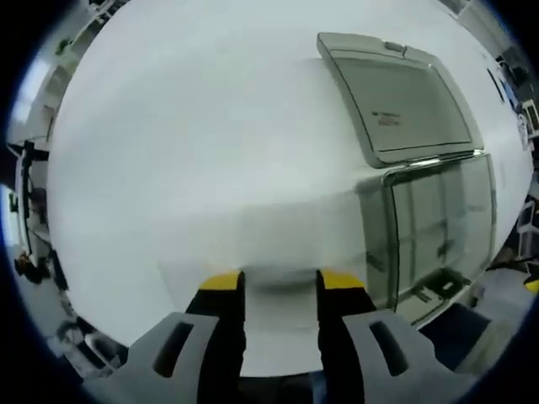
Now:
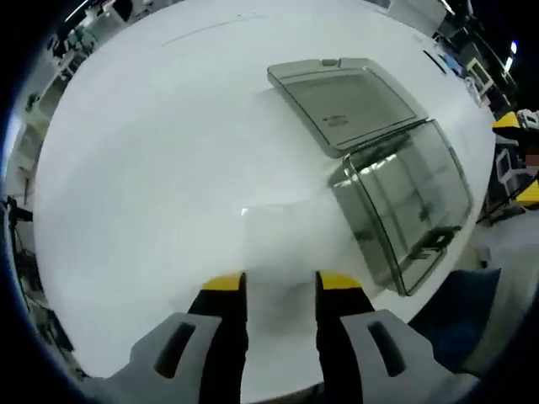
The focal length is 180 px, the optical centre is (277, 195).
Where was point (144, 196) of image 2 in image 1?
[154, 156]
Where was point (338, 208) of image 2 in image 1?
[359, 219]
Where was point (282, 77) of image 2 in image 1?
[333, 49]
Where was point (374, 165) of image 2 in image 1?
[413, 181]
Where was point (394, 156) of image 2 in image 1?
[436, 176]
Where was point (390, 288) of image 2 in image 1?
hidden
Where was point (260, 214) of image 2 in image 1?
[271, 203]
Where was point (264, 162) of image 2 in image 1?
[290, 143]
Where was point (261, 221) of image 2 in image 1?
[270, 212]
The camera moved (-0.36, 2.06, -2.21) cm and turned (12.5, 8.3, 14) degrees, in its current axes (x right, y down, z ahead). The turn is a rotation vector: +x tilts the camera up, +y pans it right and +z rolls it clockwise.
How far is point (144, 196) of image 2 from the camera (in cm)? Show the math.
Match in image 1: (154, 156)
Lens distortion: too large to triangulate
Depth ≈ 13.7 cm
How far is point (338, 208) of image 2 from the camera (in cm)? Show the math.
Match in image 1: (359, 219)
Lens distortion: too large to triangulate
Depth ≈ 15.0 cm
